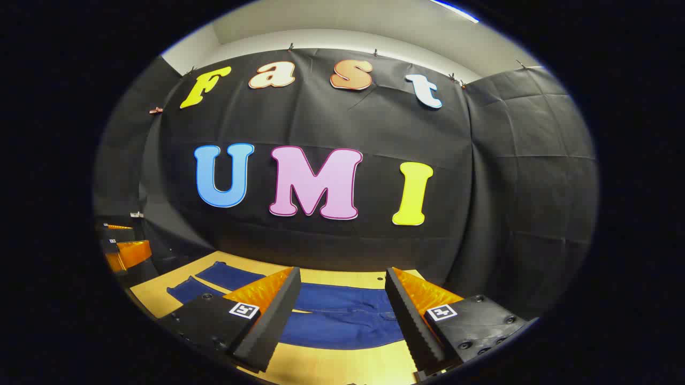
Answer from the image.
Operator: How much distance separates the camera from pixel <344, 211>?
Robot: 25.6 in.
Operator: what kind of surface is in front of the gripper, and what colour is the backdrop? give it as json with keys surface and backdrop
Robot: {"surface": "light wooden table", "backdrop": "black"}
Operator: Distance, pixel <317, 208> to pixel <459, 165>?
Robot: 28.6 in.
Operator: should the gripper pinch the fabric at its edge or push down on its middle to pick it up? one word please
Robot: edge
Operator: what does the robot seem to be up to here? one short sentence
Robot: it looks like it's about to fold or straighten some clothing.
